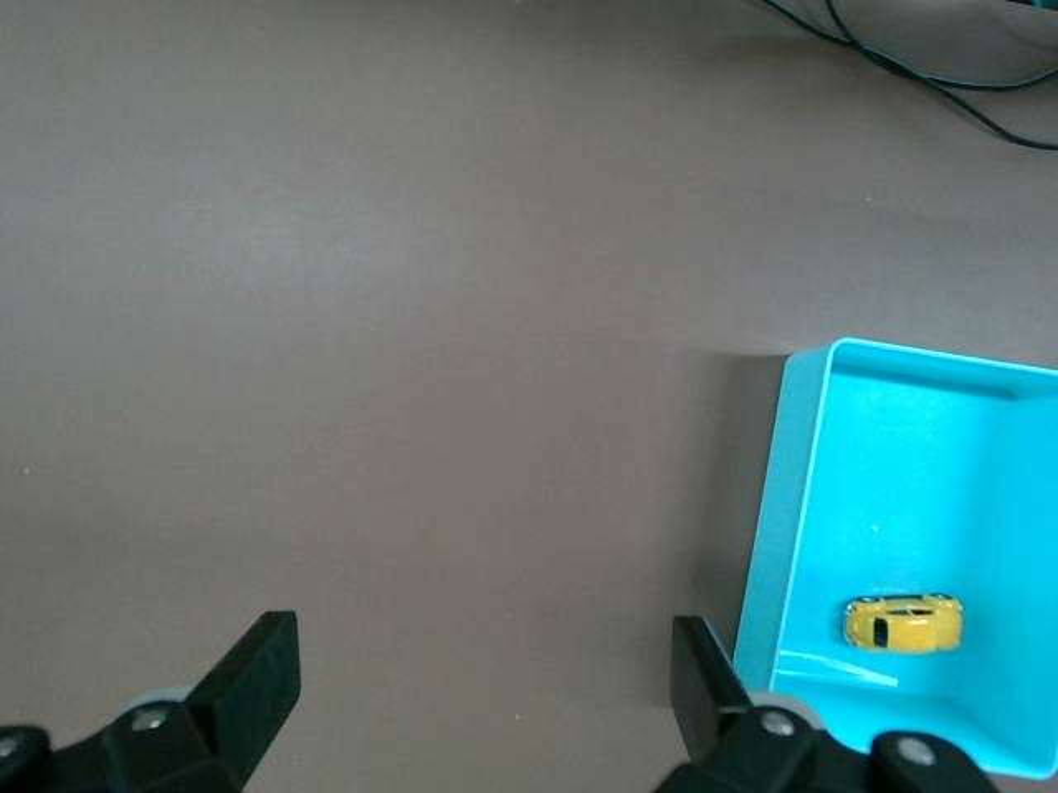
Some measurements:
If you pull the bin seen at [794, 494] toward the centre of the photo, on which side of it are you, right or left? Left
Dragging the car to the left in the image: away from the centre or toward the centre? Toward the centre
